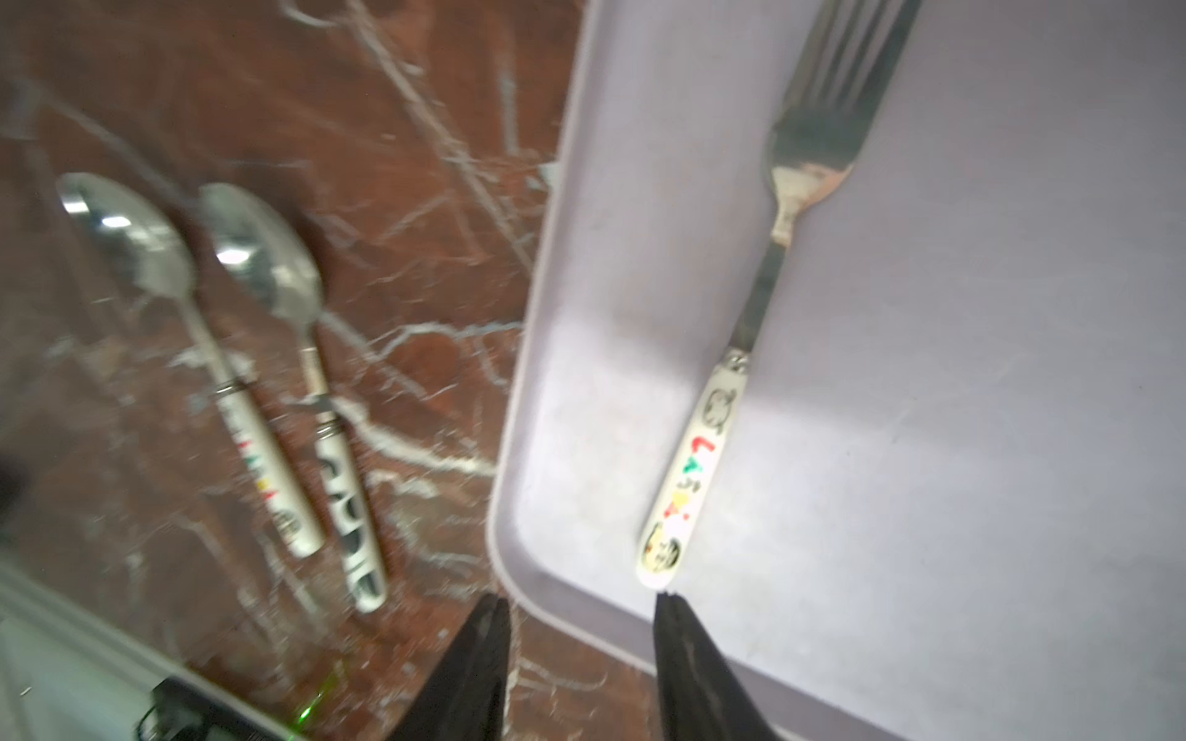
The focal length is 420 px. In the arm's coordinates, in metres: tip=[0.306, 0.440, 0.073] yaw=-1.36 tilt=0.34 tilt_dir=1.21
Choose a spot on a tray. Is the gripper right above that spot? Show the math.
Tray: pixel (963, 449)
Spot straight below the gripper: (633, 470)
Gap right in the picture ≈ 0.097 m
Gap up in the picture ≈ 0.021 m
Picture right, in the arm's axes = (cos(yaw), sin(yaw)) = (cos(-1.36), sin(-1.36)) = (0.209, -0.978)
Picture up, in the arm's axes = (-sin(yaw), cos(yaw)) = (0.978, 0.209)
Move = gap right × picture right + gap up × picture up = 0.097 × (0.209, -0.978) + 0.021 × (0.978, 0.209) = (0.041, -0.090) m
Goal = tip + move = (0.306, 0.440) + (0.041, -0.090) = (0.347, 0.350) m
Length of the move = √(0.041² + (-0.090)²) = 0.099 m
Lined up (within 0.02 m)? 0.099 ≥ 0.02, so no
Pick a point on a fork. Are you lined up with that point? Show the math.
Fork: pixel (761, 281)
Spot straight below the gripper: (633, 470)
Gap right in the picture ≈ 0.036 m
Gap up in the picture ≈ 0.065 m
Picture right, in the arm's axes = (cos(yaw), sin(yaw)) = (cos(-1.36), sin(-1.36)) = (0.209, -0.978)
Picture up, in the arm's axes = (-sin(yaw), cos(yaw)) = (0.978, 0.209)
Move = gap right × picture right + gap up × picture up = 0.036 × (0.209, -0.978) + 0.065 × (0.978, 0.209) = (0.071, -0.022) m
Goal = tip + move = (0.306, 0.440) + (0.071, -0.022) = (0.377, 0.418) m
Length of the move = √(0.071² + (-0.022)²) = 0.074 m
Lined up (within 0.02 m)? 0.074 ≥ 0.02, so no
